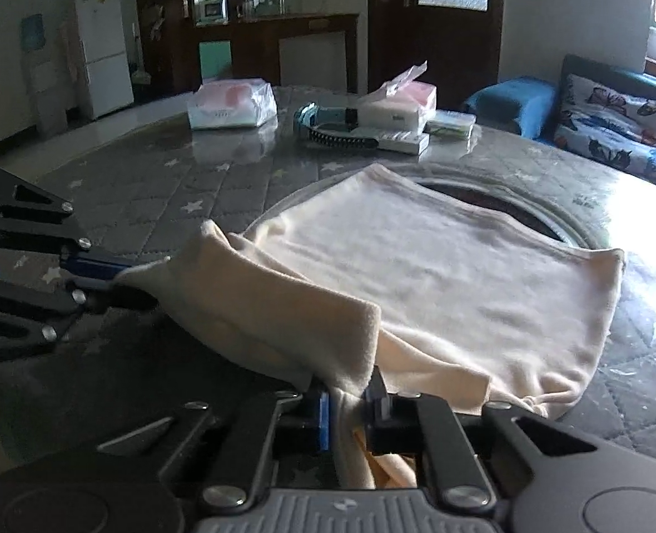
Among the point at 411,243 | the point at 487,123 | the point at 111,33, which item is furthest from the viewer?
the point at 111,33

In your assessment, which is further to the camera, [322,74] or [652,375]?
[322,74]

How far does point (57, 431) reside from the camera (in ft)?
0.64

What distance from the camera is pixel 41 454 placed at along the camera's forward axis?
180 millimetres

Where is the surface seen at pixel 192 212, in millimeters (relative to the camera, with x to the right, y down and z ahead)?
(-138, -54, 399)

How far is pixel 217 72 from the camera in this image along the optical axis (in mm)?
3275

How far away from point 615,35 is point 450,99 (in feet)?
3.72

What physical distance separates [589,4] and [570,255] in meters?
1.99

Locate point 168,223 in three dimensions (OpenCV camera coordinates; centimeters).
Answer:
(-15.8, -4.3, 38.4)

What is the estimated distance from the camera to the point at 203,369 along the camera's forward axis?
0.776ft

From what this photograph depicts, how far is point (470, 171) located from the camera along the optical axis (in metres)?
0.46

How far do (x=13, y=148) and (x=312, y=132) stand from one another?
171.55 inches

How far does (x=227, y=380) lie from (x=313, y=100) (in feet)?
2.05

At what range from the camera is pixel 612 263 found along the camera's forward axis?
0.28 meters

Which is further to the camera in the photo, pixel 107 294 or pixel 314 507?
pixel 107 294

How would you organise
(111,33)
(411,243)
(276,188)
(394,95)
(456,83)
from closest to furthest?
1. (411,243)
2. (276,188)
3. (394,95)
4. (456,83)
5. (111,33)

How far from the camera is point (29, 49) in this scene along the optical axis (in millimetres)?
2843

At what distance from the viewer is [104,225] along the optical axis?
0.39 meters

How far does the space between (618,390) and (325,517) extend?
0.784 ft

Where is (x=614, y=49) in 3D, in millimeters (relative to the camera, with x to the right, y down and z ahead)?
(1378, -1078, 1439)

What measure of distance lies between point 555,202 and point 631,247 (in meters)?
0.10

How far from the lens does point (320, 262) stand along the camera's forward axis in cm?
32.0
